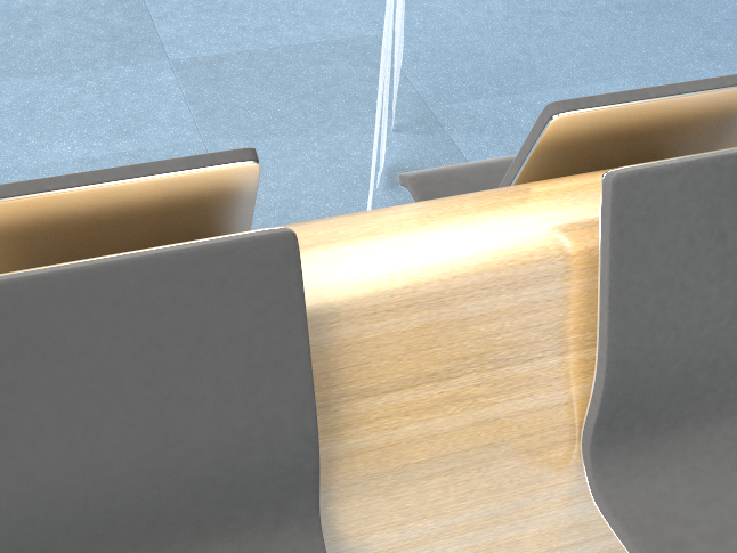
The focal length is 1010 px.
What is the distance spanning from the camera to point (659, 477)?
5.62 feet

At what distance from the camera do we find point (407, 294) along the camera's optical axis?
59.2 inches

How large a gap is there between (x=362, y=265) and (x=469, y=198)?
9.1 inches

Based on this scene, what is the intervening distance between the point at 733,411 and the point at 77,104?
7.34 ft

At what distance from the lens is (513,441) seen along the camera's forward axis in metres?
1.67

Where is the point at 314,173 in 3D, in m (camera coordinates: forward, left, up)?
(2.98, 0.16, 0.30)

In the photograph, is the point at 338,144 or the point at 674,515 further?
the point at 338,144

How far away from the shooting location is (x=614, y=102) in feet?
5.41

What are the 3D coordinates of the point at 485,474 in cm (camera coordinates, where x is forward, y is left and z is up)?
(167, -19, -33)

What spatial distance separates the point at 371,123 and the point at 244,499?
1.92 m

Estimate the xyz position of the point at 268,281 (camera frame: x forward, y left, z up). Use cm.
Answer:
(135, 13, -1)

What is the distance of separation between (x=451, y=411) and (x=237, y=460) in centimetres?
37

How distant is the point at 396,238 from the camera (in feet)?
4.98

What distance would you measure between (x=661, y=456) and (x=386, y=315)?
0.58 m

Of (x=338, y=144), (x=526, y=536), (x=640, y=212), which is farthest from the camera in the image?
(x=338, y=144)

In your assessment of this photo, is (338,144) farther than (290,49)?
No

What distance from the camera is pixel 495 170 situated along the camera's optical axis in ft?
7.63

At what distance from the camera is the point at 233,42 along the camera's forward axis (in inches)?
139

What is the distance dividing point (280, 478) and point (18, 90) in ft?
7.21

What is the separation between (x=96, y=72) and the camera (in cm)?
333

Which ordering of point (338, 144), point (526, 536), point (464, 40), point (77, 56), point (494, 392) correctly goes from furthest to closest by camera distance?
point (464, 40)
point (77, 56)
point (338, 144)
point (526, 536)
point (494, 392)

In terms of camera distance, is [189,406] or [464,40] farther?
[464,40]

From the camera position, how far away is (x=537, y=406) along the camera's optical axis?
1.66m
